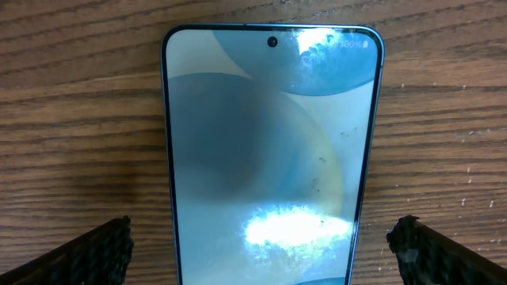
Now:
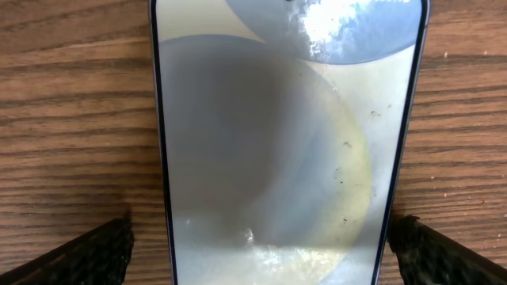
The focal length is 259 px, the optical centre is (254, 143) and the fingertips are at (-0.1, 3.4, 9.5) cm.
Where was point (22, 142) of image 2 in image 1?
[52, 157]
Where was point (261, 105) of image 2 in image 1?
[250, 128]
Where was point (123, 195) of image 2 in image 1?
[135, 201]
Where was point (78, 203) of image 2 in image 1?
[98, 208]
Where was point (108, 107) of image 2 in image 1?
[124, 128]
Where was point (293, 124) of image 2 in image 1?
[277, 143]
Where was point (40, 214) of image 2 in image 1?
[65, 218]
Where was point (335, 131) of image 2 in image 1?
[311, 149]
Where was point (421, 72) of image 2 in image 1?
[383, 99]
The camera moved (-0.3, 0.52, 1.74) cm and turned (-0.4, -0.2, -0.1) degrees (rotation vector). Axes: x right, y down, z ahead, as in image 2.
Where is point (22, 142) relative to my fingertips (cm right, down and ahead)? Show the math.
Same point in image 1: (52, 157)
Lens distortion: small
With the camera's turn undone = (52, 157) rotated by (0.4, 0.2, 0.1) degrees = (53, 155)
Shift in x = 53 - 22 = 31 px
Pixels from centre = 53 - 254 = -201 px
Depth = (focal length * move right - pixels from centre * move ahead) / shift = (259 * (-0.3) - (-201) * 1.74) / 31 = (-77.7 - (-349.74)) / 31 = 272.04 / 31 = 8.8 cm
Right of the camera = (x - centre x) * depth / focal length = (22 - 254) * 8.8 / 259 = -7.9 cm
Down from the camera = (y - centre y) * depth / focal length = (142 - 143) * 8.8 / 259 = 0.0 cm
From the fingertips = (right, down, depth) - fingertips = (-7.9, 0.0, 8.8) - (-0.1, 3.4, 9.5) = (-7.8, -3.4, -0.7) cm
Between the fingers? no
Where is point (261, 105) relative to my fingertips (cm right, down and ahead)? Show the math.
Same point in image 1: (250, 128)
Lens distortion: small
With the camera's turn undone = (250, 128) rotated by (0.4, 0.2, 0.1) degrees = (251, 126)
Shift in y = 126 - 105 = 21 px
Pixels from centre = 126 - 143 = -17 px
Depth = (focal length * move down - pixels from centre * move ahead) / shift = (259 * 0.52 - (-17) * 1.74) / 21 = (134.68 - (-29.58)) / 21 = 164.26 / 21 = 7.8 cm
Right of the camera = (x - centre x) * depth / focal length = (261 - 254) * 7.8 / 259 = 0.2 cm
Down from the camera = (y - centre y) * depth / focal length = (105 - 143) * 7.8 / 259 = -1.1 cm
From the fingertips = (right, down, depth) - fingertips = (0.2, -1.1, 7.8) - (-0.1, 3.4, 9.5) = (0.3, -4.5, -1.7) cm
Between the fingers? no
